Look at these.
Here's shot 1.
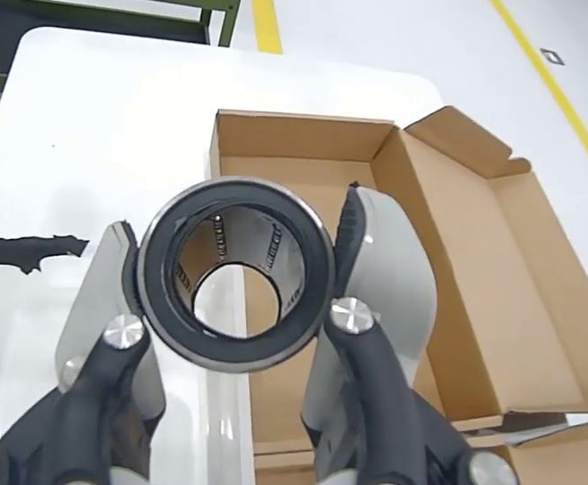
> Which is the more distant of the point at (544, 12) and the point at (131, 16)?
point at (544, 12)
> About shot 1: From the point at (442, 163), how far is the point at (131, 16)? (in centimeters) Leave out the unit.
106.5
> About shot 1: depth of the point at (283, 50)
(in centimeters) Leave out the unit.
156.4
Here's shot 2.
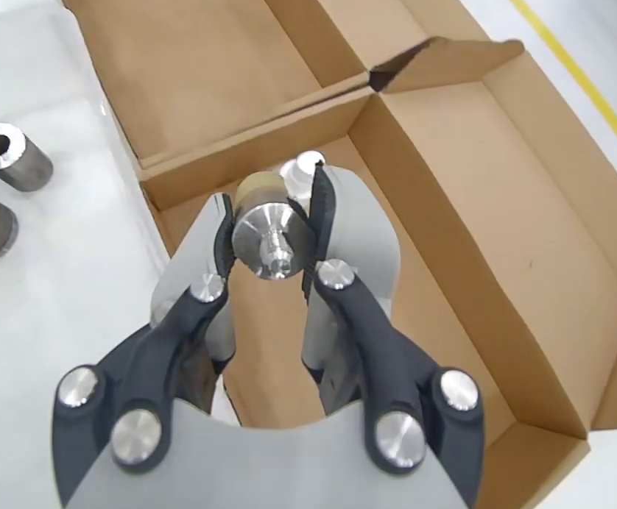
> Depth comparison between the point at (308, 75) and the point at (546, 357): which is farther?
point at (308, 75)
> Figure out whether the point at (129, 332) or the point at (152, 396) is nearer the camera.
point at (152, 396)
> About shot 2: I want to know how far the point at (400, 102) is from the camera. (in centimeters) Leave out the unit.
29.9
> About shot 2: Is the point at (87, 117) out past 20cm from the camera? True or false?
True
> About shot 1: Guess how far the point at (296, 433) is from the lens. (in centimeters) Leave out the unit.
36.6
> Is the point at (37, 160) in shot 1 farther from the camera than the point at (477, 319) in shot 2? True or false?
True
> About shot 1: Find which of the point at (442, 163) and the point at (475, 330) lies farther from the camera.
point at (442, 163)
